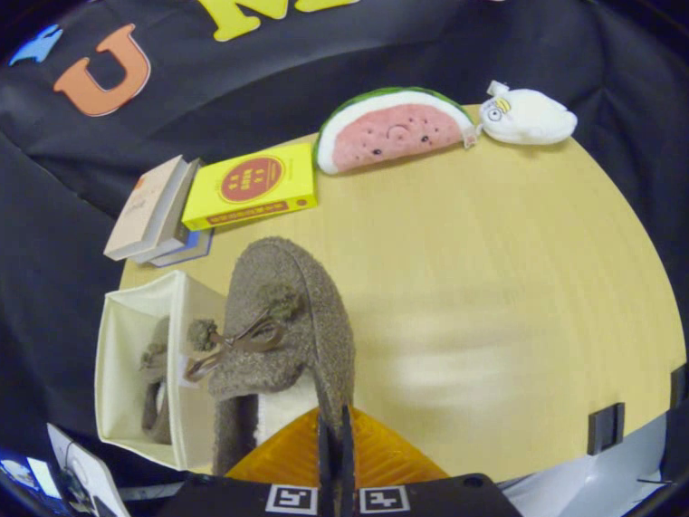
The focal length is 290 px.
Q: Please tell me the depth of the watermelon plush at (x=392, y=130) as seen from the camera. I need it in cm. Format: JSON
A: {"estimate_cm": 44.9}
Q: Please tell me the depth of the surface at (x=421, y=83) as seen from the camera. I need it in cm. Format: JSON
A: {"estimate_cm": 61.0}
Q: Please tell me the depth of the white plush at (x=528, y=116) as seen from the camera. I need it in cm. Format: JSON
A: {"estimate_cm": 38.0}
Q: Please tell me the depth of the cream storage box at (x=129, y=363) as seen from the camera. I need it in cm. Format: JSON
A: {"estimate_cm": 34.8}
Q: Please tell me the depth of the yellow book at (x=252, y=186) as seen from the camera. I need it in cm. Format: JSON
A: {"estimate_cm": 51.9}
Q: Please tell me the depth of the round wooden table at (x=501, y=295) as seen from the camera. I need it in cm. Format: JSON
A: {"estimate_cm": 33.9}
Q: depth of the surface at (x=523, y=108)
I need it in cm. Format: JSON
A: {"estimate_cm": 37.9}
